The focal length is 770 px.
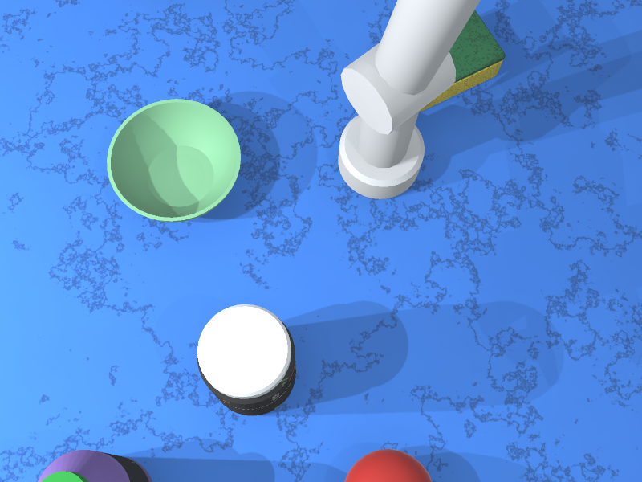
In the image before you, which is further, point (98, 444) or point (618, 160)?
point (618, 160)

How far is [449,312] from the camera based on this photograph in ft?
2.04

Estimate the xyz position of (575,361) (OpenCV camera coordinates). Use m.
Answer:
(0.203, 0.095, 0.611)

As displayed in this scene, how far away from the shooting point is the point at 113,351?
0.60 m

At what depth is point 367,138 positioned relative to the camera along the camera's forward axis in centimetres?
58.8

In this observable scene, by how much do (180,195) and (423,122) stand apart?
0.722ft

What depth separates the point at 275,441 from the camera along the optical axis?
1.924 ft

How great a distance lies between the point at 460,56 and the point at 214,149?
224 mm

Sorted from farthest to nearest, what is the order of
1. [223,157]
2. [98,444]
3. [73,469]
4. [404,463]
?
[223,157], [98,444], [404,463], [73,469]

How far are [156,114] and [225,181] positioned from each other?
8.0 cm

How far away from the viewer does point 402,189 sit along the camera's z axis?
2.094ft

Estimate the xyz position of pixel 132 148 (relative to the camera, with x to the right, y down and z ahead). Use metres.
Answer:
(-0.156, -0.077, 0.638)

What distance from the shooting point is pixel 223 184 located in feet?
2.08

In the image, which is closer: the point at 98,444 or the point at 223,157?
the point at 98,444

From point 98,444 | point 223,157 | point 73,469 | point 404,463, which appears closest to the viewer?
point 73,469

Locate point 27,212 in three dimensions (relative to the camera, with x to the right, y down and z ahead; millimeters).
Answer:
(-244, -24, 639)

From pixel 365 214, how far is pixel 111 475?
29.1 cm

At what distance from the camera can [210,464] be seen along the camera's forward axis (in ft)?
1.90

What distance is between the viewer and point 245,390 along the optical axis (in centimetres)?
49.4

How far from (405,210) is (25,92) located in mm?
348

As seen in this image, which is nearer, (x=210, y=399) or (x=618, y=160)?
(x=210, y=399)

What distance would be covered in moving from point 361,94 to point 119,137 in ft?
0.71

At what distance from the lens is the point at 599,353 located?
614mm
